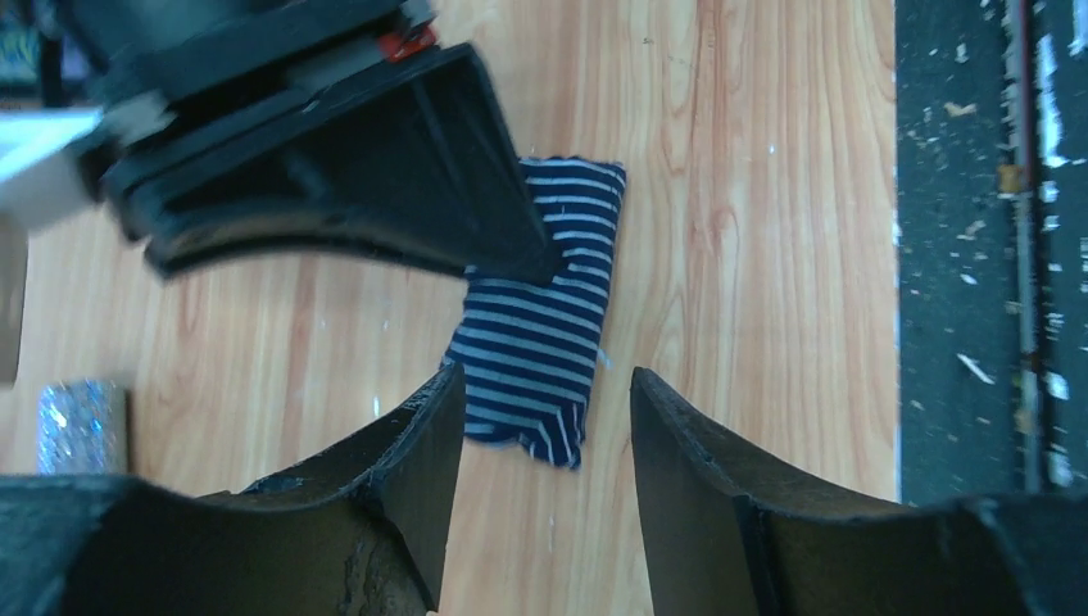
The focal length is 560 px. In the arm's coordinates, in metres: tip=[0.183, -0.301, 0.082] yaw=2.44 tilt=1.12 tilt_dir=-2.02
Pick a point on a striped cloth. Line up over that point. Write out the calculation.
Striped cloth: at (526, 336)
Going straight down, the gripper lands at: (634, 388)
Gap right in the image: about -0.028 m
Gap up in the image: about 0.017 m
Image right, in the arm's axes = (cos(yaw), sin(yaw)) = (cos(2.44), sin(2.44)) = (-0.764, 0.645)
Image up, in the arm's axes = (-sin(yaw), cos(yaw)) = (-0.645, -0.764)
Move = gap right * image right + gap up * image up = -0.028 * (-0.764, 0.645) + 0.017 * (-0.645, -0.764) = (0.010, -0.031) m
Target = tip + move = (0.183, -0.301) + (0.010, -0.031) = (0.193, -0.332) m
Distance to move = sqrt(0.010^2 + (-0.031)^2) = 0.033 m
Lined up before moving (within 0.02 m)? 0.033 >= 0.02, so no
